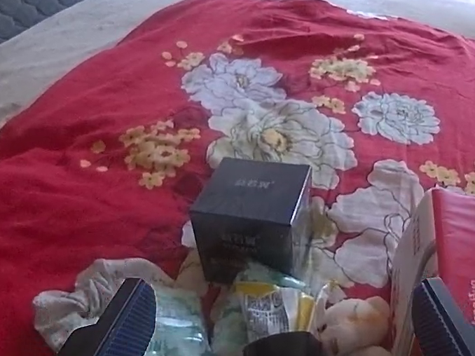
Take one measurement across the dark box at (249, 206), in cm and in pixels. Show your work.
Real span ≈ 8.1 cm
Edges: (247, 263), (251, 160)
Span in the image = sqrt((251 - 247)^2 + (263 - 160)^2) = 103 px
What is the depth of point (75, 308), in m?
0.27
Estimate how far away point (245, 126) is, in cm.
47.0
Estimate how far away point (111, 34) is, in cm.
67.2
